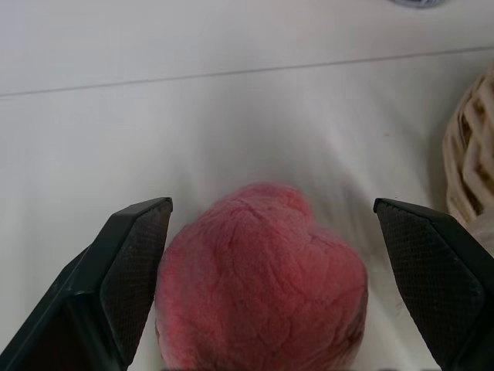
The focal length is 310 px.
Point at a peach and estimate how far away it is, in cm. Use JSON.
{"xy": [258, 282], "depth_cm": 6.9}
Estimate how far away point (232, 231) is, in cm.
7.8
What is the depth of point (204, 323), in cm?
6.9
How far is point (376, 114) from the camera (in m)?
0.18
